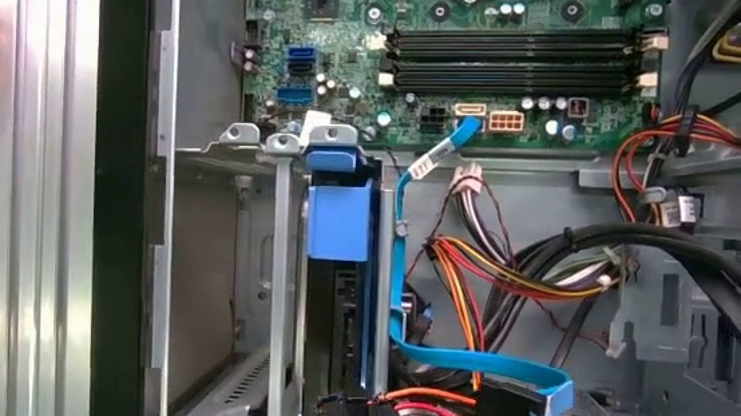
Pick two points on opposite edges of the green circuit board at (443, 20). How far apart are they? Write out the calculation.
Actual size ≈ 24.5 cm
Edge pixels: (247, 17), (663, 25)
Size in the image = √((663 - 247)² + (25 - 17)²) = 416 px
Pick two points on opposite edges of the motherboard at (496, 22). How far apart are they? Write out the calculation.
Actual size ≈ 24.6 cm
Edge pixels: (247, 18), (665, 25)
Size in the image = √((665 - 247)² + (25 - 18)²) = 418 px
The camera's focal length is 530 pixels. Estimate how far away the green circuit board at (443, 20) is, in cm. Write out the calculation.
Distance = focal length · actual size / size in the image = 530 · 24.5 / 416 = 31.2 cm
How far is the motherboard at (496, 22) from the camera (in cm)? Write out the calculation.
Distance = focal length · actual size / size in the image = 530 · 24.6 / 418 = 31.2 cm
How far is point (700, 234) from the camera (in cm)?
25.5
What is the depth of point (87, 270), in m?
0.375
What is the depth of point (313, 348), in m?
0.197
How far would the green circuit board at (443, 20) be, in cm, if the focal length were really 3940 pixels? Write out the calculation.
Distance = focal length · actual size / size in the image = 3940 · 24.5 / 416 = 232.0 cm
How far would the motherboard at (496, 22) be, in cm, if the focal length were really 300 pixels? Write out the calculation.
Distance = focal length · actual size / size in the image = 300 · 24.6 / 418 = 17.7 cm
